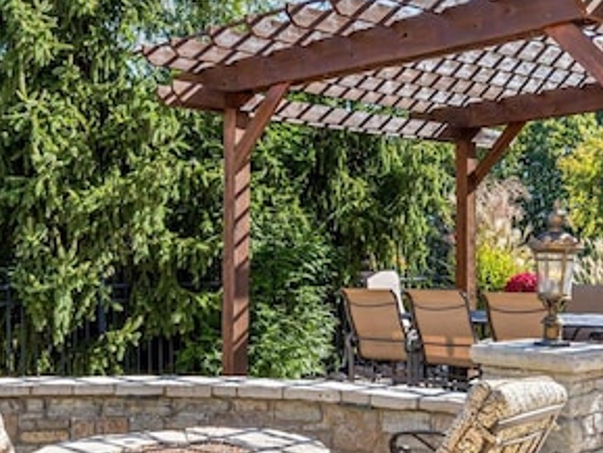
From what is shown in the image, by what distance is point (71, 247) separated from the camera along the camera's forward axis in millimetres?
7314

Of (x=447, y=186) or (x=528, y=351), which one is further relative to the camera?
(x=447, y=186)

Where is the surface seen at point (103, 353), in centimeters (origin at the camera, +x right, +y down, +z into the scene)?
(-156, 100, 735)

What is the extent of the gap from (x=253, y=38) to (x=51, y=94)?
2090 millimetres

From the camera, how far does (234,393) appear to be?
5.41 metres

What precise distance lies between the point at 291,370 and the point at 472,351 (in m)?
3.39

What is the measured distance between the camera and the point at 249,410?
17.8 feet

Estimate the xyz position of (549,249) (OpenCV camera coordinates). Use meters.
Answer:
(1.22, 0.11, 4.57)

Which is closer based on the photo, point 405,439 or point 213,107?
point 405,439

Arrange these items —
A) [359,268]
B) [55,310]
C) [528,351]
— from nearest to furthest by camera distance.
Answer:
[528,351] < [55,310] < [359,268]

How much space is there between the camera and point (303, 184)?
9000 mm

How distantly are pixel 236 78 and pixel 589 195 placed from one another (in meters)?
11.3

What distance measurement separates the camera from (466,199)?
9.07 meters

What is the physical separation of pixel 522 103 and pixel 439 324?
9.77 ft

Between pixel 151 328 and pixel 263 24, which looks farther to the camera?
pixel 151 328

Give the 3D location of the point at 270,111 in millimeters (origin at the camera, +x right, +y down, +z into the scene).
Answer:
(-217, -800, 6608)

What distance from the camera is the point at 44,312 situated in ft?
23.4

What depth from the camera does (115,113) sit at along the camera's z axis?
754 centimetres

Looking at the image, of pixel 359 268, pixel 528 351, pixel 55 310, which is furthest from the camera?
pixel 359 268

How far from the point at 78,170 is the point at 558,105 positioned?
4119 millimetres

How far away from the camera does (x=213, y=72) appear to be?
22.5 ft

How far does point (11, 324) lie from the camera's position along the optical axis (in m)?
7.36

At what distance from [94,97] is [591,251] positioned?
21.2 feet
